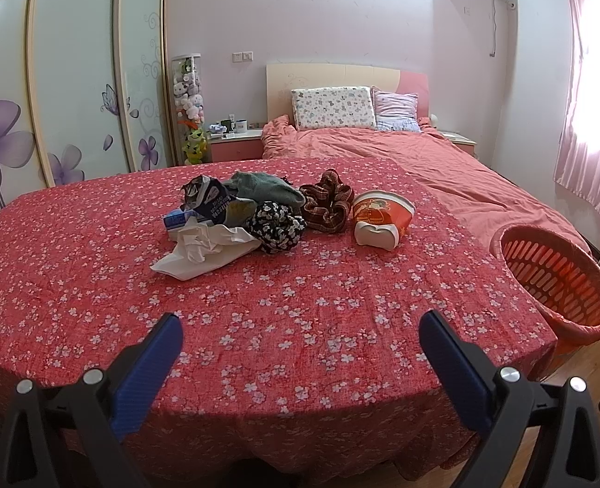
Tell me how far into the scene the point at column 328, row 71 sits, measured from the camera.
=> 195 centimetres
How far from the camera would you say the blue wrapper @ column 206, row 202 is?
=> 29 centimetres
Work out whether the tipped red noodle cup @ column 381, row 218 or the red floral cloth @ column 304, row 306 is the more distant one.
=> the tipped red noodle cup
